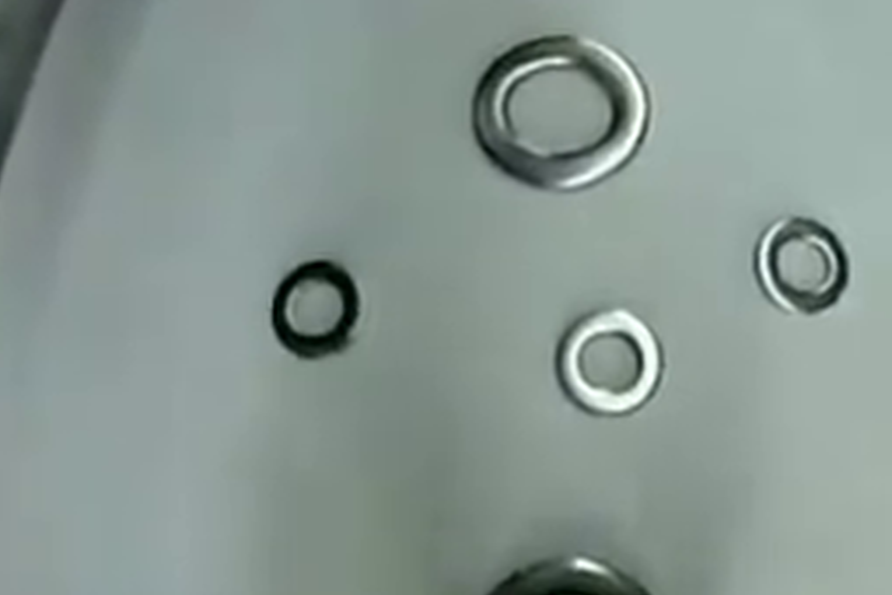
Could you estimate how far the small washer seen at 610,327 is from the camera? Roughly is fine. 13 cm
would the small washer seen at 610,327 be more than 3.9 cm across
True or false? False
